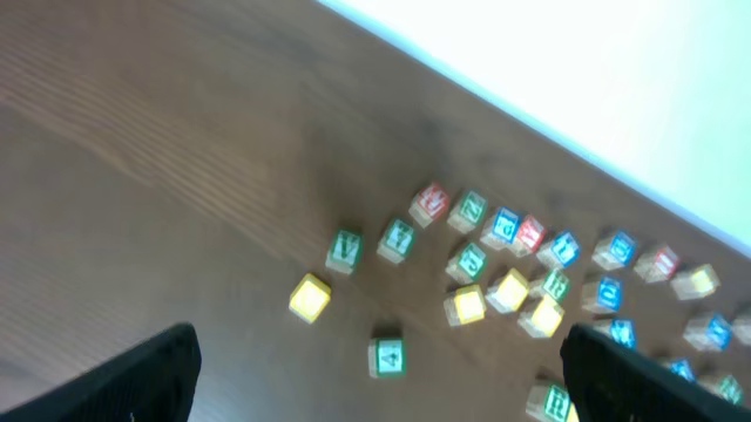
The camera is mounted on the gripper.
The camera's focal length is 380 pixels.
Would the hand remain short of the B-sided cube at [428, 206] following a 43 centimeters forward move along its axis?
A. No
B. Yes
A. No

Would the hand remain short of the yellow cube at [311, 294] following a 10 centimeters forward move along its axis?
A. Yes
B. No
A. Yes

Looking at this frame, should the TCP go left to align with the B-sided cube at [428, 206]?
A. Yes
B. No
B. No

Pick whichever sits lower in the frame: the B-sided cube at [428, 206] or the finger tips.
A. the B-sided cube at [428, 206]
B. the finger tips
B. the finger tips

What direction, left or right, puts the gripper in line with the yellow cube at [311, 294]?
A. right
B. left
B. left

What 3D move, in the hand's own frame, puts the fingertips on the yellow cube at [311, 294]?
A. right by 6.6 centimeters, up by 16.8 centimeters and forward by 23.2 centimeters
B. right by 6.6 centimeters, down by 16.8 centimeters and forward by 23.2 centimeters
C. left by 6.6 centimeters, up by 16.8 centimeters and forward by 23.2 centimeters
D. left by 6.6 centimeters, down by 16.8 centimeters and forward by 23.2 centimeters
D. left by 6.6 centimeters, down by 16.8 centimeters and forward by 23.2 centimeters

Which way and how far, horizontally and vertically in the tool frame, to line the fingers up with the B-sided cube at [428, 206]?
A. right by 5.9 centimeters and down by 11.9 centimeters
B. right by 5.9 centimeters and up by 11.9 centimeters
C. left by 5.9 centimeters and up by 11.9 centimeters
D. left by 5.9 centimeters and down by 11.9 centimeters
A. right by 5.9 centimeters and down by 11.9 centimeters

